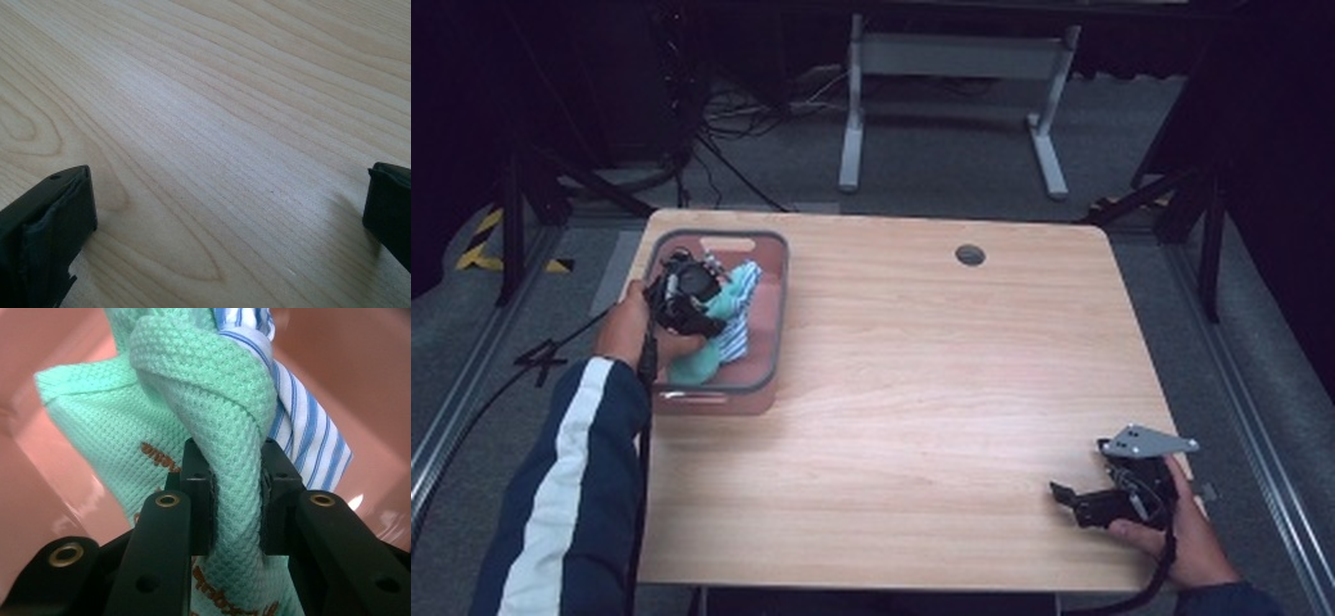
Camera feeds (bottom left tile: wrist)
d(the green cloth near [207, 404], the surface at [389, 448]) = 15.9 cm
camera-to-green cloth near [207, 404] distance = 8.5 cm
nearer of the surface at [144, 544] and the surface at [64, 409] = the surface at [144, 544]
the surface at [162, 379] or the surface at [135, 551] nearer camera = the surface at [135, 551]
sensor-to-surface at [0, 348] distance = 18.2 cm
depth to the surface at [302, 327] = 18.9 cm
